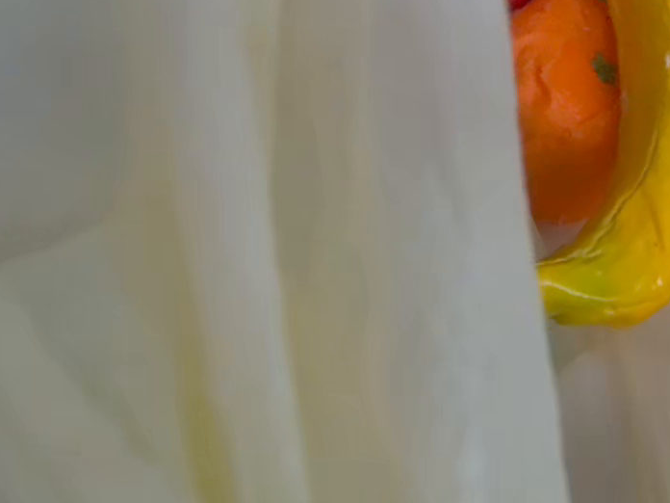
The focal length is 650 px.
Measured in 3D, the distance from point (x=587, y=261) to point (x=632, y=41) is 5.9 cm.
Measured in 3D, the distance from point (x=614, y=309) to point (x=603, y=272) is 0.8 cm.
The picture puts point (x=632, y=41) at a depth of 15.4 cm.
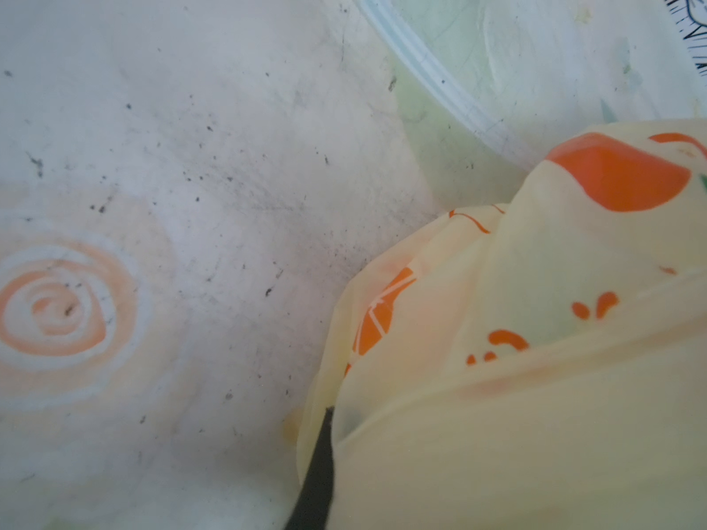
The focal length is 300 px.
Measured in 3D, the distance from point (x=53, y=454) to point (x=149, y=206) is 7.1 cm.
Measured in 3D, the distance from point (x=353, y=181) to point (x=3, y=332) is 11.9 cm.
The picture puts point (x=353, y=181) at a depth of 12.9 cm.
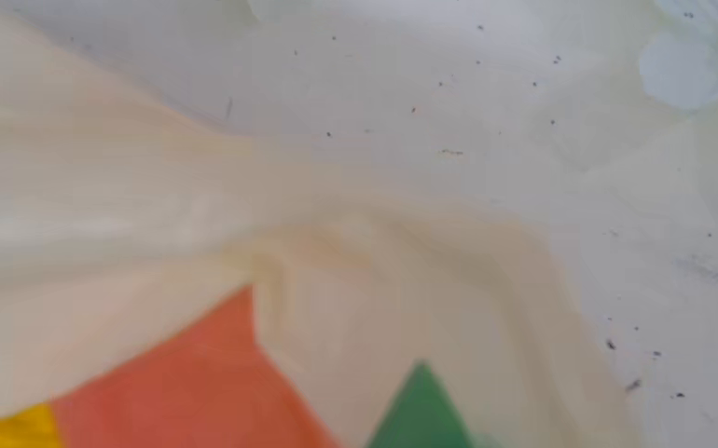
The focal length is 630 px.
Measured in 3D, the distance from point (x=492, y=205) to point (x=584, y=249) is 3.5 cm.
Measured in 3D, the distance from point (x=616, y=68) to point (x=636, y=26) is 2.2 cm.
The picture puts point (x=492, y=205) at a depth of 21.9 cm.
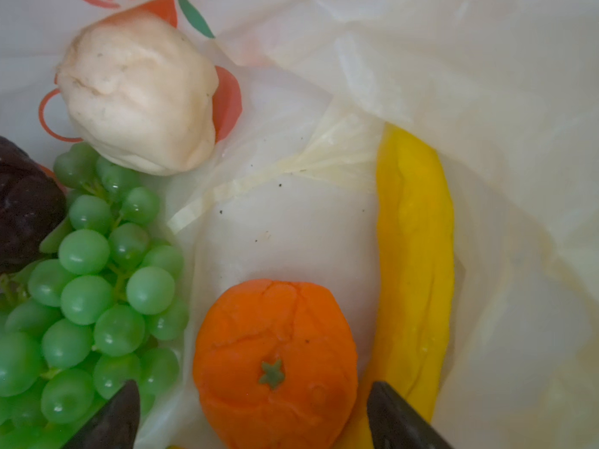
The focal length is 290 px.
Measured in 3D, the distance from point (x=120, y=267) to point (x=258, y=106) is 11.9 cm.
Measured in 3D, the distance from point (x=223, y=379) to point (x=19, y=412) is 8.3 cm.
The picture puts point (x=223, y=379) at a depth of 10.1 cm.
